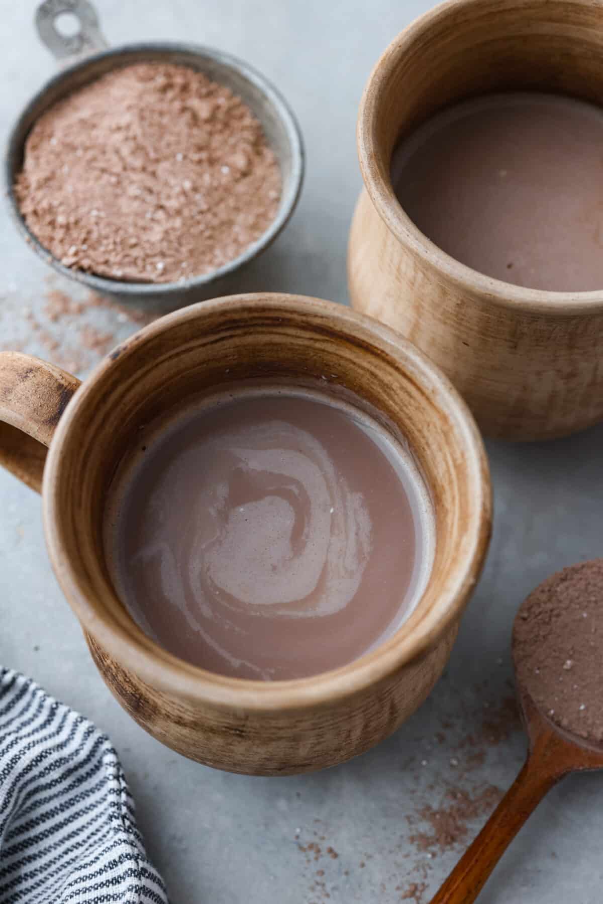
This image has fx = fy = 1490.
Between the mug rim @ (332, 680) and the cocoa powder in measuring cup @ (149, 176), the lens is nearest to the mug rim.
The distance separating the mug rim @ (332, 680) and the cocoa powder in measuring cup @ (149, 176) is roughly 17.0 cm.
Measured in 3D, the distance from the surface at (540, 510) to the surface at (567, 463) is 1.5 cm.
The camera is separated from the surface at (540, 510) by 38.3 cm.
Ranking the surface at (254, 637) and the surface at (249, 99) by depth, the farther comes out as the surface at (249, 99).
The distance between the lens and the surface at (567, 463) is 38.8 cm.
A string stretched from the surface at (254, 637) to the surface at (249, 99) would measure 15.9 cm.
